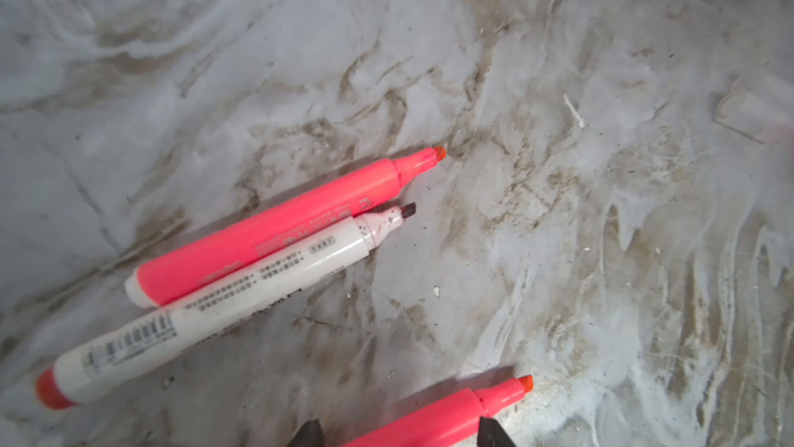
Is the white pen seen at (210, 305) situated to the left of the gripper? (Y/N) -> Y
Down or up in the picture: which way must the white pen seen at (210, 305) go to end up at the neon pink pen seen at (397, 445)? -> down
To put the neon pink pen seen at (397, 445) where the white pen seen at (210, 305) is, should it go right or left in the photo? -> left
